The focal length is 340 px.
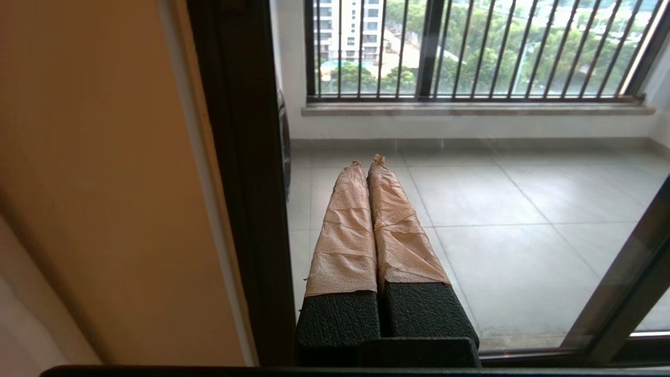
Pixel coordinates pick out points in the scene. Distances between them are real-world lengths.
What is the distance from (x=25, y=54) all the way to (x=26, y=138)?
8.5 cm

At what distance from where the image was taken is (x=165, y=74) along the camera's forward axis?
343 mm

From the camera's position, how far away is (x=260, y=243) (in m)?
0.609

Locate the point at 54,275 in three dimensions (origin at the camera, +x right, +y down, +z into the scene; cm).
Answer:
(-36.0, 10.4, 43.0)

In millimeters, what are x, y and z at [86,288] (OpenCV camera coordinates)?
(-335, 126, 452)

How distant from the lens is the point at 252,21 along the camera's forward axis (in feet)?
1.348

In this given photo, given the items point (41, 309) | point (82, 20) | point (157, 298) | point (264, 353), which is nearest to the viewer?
point (82, 20)

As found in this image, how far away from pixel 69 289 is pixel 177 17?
375 millimetres

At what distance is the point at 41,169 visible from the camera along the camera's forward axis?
14.16 inches

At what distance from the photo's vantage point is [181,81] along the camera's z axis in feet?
1.219

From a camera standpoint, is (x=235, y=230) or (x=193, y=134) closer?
(x=193, y=134)

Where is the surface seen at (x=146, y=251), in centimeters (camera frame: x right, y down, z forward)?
(-25.1, 7.5, 44.9)

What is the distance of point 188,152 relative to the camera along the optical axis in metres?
0.395

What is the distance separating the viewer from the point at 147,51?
1.074 feet

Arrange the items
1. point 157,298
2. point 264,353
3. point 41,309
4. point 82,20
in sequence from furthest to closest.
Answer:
point 264,353, point 157,298, point 41,309, point 82,20

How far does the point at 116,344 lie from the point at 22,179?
0.295 m

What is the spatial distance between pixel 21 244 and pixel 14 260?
0.116 feet

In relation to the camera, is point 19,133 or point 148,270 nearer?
point 19,133

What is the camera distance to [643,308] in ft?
2.848

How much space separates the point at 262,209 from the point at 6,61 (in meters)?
0.350

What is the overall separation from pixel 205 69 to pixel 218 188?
0.176 meters

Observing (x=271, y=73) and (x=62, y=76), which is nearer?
(x=62, y=76)

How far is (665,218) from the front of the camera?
2.478ft
